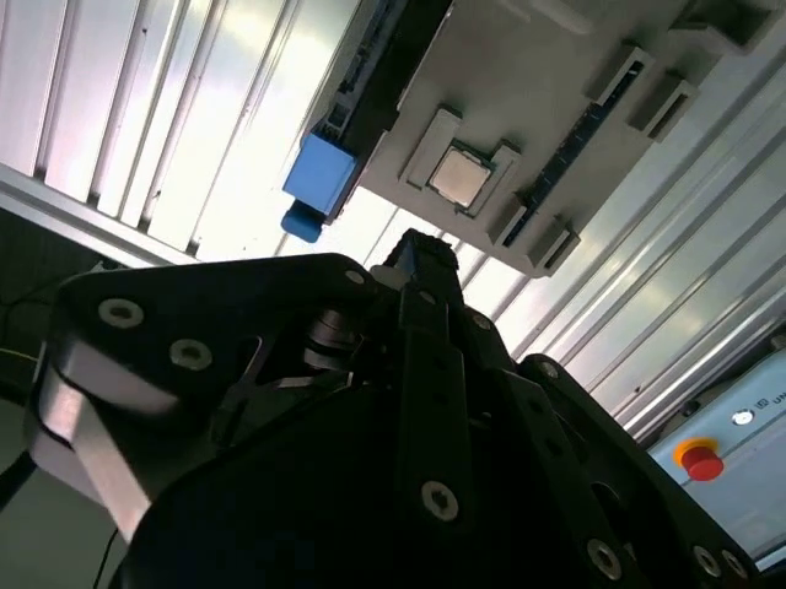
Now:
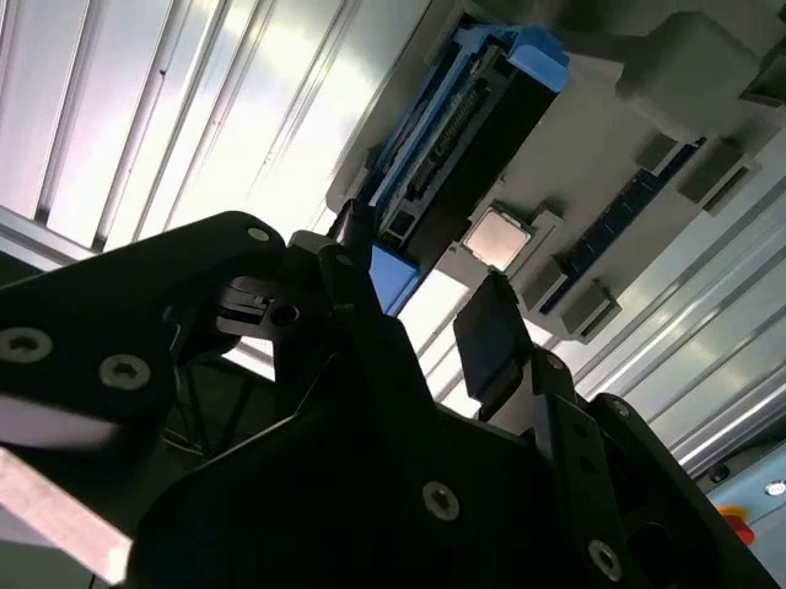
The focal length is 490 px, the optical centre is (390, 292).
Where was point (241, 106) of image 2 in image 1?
[217, 59]
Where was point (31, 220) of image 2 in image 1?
[30, 177]
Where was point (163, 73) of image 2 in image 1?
[145, 30]
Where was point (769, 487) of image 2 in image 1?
[736, 417]
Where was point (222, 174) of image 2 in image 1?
[204, 126]
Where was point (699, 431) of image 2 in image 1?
[671, 369]
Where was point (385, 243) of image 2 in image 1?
[325, 134]
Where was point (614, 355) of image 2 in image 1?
[582, 293]
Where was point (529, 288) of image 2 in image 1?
[494, 225]
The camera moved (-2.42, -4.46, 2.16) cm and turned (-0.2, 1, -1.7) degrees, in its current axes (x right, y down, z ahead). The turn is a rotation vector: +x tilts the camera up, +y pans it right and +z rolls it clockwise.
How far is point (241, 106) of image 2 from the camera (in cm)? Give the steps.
Match in image 1: (217, 59)
Lens distortion: small
Corrected for the turn = (217, 59) rotated by (0.2, -1, 1.7) degrees = (214, 50)
Disparity in y = 50 - 106 = -56 px
Pixels from centre = 50 - 292 = -242 px
Depth = (focal length × move down - pixels from centre × move ahead) / disparity = (490 × (-4.46) - (-242) × 2.16) / (-56) = (-2185.4 - (-522.72)) / (-56) = -1662.68 / (-56) = 29.7 cm
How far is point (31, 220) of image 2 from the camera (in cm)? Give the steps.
Match in image 1: (30, 177)
Lens distortion: small
Corrected for the turn = (30, 177) rotated by (0.2, -1, 1.7) degrees = (20, 163)
Disparity in y = 163 - 220 = -57 px
Pixels from centre = 163 - 292 = -129 px
Depth = (focal length × move down - pixels from centre × move ahead) / disparity = (490 × (-4.46) - (-129) × 2.16) / (-57) = (-2185.4 - (-278.64)) / (-57) = -1906.76 / (-57) = 33.5 cm
